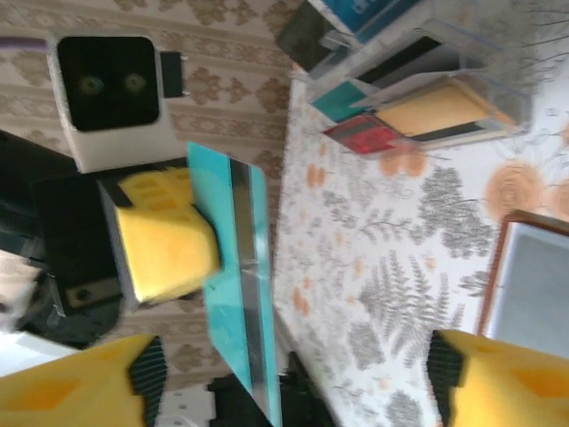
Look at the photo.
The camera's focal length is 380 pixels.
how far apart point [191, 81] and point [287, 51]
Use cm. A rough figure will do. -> 38
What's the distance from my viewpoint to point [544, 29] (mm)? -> 214
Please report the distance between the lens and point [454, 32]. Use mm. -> 210
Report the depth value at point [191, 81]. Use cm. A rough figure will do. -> 69
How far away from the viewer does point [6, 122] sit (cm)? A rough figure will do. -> 63
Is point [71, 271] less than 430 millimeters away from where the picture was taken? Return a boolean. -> True
